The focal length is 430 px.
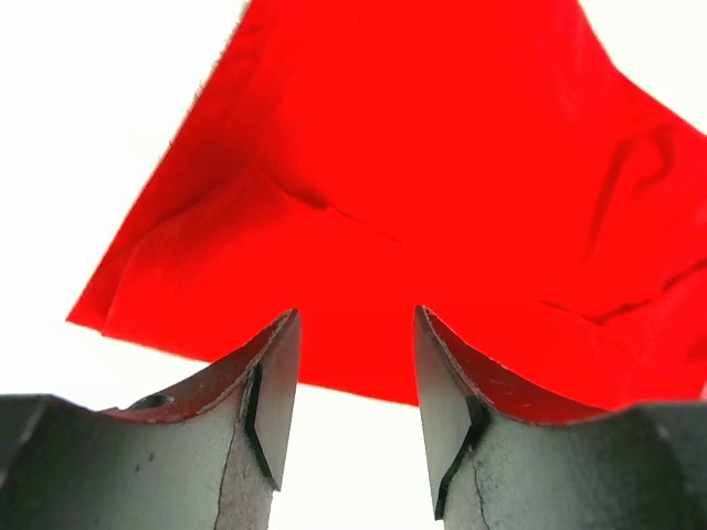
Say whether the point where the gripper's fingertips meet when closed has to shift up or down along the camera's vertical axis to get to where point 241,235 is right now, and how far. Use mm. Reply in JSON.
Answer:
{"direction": "up", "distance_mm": 34}

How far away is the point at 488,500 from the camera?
6.6 centimetres

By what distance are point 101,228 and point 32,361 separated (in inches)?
2.50

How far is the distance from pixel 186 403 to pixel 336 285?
176 millimetres

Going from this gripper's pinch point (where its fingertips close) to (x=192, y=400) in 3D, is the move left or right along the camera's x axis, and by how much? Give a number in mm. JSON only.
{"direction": "left", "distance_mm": 27}

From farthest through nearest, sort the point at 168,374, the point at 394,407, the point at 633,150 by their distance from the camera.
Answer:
the point at 633,150
the point at 394,407
the point at 168,374

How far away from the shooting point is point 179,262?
20.2cm

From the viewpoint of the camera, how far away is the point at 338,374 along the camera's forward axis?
0.844ft

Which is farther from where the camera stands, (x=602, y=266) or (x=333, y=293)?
(x=602, y=266)

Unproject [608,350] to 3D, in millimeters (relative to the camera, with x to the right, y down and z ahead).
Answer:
(228, 77, 393)

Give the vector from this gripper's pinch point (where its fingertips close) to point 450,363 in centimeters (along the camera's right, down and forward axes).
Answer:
(2.1, 0.3, -5.5)

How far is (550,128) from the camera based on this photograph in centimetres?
31.4

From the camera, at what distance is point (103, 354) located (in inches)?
7.69

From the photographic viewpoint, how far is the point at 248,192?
0.214m

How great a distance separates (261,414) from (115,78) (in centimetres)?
16.5

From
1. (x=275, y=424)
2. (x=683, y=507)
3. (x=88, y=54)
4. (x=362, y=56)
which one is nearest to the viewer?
(x=683, y=507)

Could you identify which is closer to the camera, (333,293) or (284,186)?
(284,186)

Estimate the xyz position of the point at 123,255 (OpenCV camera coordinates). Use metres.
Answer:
(-0.105, -0.005, 0.191)

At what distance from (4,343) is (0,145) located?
0.262ft

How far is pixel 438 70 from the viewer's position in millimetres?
257

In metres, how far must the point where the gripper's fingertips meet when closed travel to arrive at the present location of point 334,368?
0.114

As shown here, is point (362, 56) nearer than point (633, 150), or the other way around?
point (362, 56)

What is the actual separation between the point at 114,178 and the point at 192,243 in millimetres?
43

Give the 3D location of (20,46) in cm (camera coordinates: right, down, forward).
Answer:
(-13.0, -8.4, 16.4)

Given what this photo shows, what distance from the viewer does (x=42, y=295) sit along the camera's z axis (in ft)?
0.591

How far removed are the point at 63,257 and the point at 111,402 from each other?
7.0cm

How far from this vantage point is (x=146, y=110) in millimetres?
188
